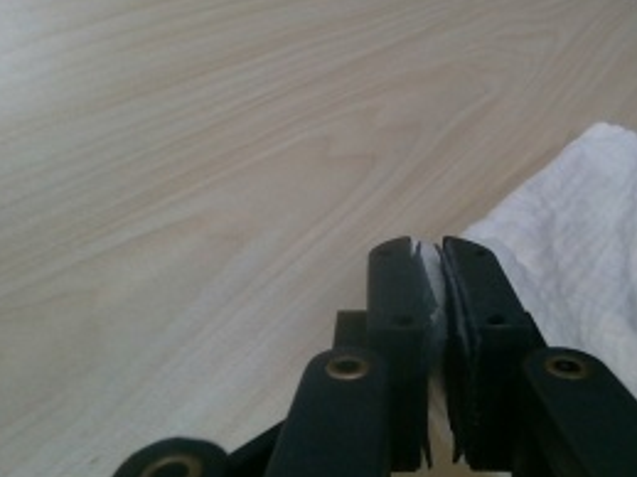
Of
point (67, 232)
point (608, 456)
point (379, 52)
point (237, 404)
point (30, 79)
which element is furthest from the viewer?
point (379, 52)

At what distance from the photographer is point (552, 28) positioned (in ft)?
1.300

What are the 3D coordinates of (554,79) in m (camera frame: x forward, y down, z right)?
(0.348, -0.108, 0.160)

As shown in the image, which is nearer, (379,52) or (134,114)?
(134,114)

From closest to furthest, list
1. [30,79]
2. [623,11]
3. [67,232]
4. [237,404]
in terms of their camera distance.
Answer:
[237,404] → [67,232] → [30,79] → [623,11]

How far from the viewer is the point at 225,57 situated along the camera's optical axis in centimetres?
26.6

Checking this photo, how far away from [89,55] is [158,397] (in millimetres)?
157

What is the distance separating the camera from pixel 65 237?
0.617ft

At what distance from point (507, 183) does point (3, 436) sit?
231mm

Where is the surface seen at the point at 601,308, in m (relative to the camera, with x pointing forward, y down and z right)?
(0.211, 0.029, 0.119)

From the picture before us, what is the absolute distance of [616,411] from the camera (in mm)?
58

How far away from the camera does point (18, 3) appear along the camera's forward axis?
25.0 cm

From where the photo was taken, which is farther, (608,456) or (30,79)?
(30,79)

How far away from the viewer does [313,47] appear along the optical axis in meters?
0.292

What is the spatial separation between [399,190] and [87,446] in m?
0.157

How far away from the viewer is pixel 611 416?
0.187ft

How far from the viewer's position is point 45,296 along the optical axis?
174 mm

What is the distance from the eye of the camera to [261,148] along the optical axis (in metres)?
0.236

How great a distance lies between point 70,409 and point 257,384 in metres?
0.053

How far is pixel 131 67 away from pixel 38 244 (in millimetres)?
99

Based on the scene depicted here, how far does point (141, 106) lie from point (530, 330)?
0.661 feet

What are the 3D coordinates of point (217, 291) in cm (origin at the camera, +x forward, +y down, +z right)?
(19.0, 1.8, -3.4)

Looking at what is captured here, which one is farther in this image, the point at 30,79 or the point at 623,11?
the point at 623,11
